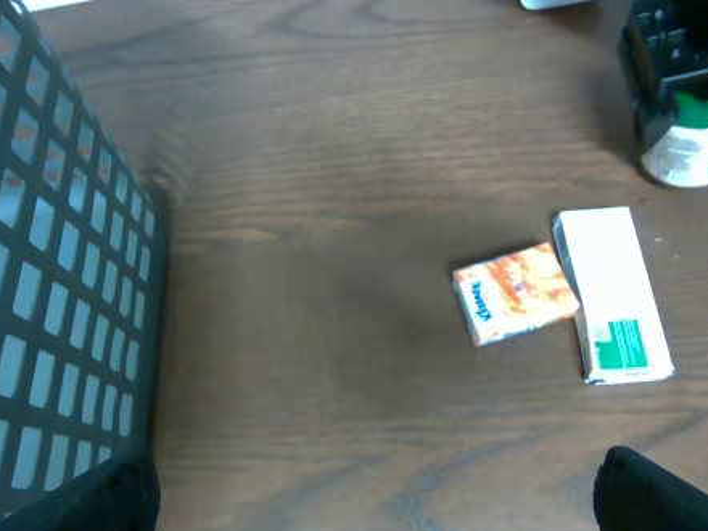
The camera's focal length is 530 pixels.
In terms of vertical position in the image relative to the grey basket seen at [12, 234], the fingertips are further down.
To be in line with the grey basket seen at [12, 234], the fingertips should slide 166 mm to the left.
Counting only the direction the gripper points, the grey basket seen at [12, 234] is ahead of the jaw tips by 154 mm.
